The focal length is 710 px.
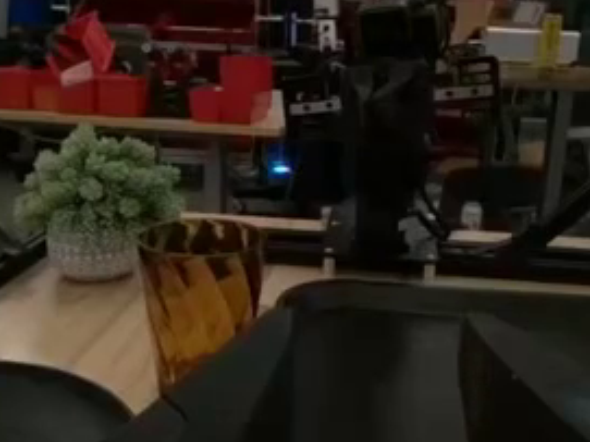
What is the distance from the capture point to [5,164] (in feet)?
13.16

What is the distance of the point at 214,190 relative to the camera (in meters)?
2.80

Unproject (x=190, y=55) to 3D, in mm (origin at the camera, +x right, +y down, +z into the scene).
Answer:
(-352, -561, 2419)

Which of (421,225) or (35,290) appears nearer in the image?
(35,290)

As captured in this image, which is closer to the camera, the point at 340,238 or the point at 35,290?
the point at 35,290

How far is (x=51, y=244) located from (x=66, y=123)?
167.2 cm

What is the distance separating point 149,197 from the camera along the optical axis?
0.70m

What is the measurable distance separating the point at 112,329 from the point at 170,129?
1.65 m

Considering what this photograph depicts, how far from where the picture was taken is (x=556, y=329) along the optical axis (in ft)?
2.01

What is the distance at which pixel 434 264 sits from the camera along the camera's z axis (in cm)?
75.4

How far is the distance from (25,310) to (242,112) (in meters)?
1.67

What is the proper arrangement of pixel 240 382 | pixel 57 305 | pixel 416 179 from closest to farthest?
pixel 240 382
pixel 57 305
pixel 416 179

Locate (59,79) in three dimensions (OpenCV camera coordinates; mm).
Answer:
(-755, -456, 2308)

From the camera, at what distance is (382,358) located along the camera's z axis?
1.899 feet

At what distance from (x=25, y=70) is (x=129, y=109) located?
0.38 meters

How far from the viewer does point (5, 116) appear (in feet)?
7.55

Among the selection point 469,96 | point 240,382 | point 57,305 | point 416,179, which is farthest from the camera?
point 416,179

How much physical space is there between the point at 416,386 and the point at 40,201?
392mm

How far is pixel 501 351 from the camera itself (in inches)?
3.46

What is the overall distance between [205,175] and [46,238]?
2.11 meters

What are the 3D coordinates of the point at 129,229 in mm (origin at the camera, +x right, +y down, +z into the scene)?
(-161, 9, 698)

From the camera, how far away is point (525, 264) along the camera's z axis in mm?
770

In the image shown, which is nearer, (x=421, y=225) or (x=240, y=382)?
(x=240, y=382)
